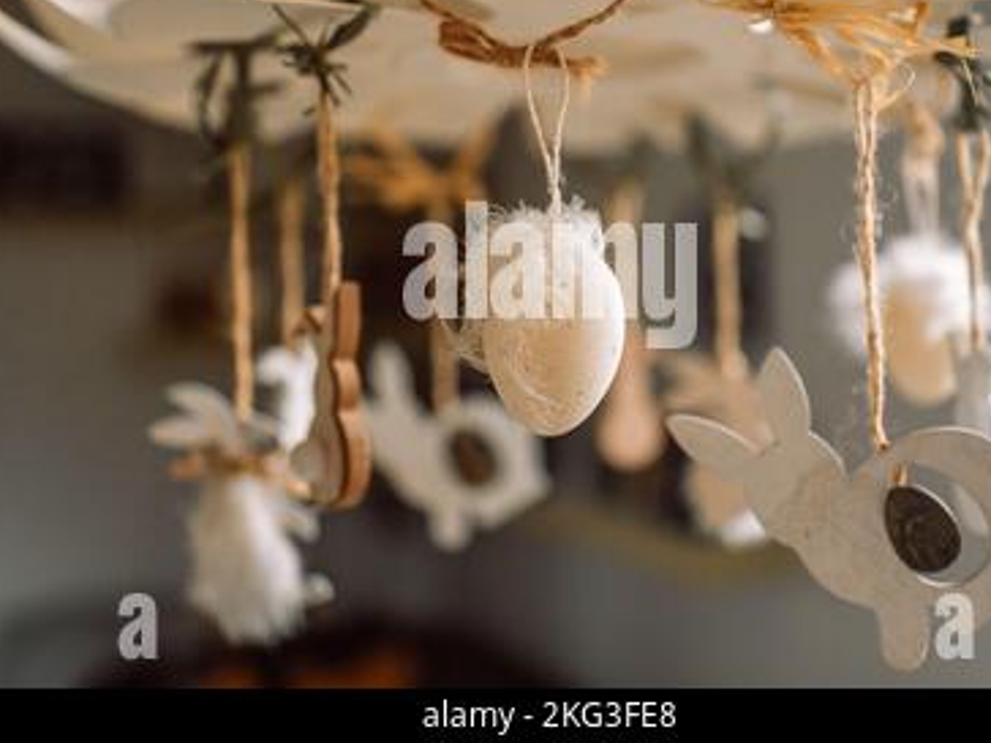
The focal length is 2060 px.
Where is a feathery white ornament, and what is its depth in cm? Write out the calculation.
Pixel: (240, 523)
Opposite edges: (197, 385), (276, 640)
Size in the image = √((276 − 197)² + (640 − 385)²) = 267 px
True size ≈ 7.8 cm
Distance from the camera = focal length × true size ÷ size in the image = 2060 × 7.8 ÷ 267 = 60.2 cm
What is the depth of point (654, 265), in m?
0.50
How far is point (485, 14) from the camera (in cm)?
45.7
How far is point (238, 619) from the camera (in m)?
0.60
